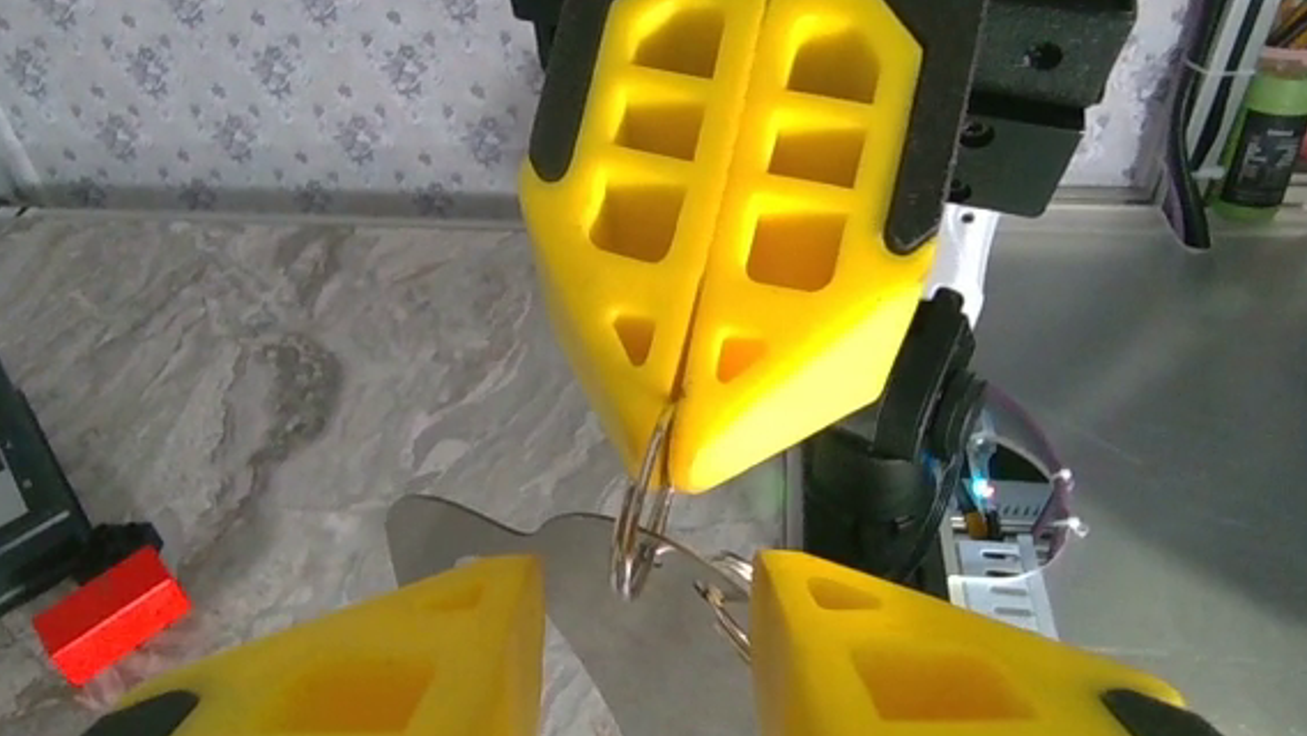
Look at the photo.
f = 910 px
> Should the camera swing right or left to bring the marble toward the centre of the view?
left
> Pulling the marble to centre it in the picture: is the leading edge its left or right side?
right
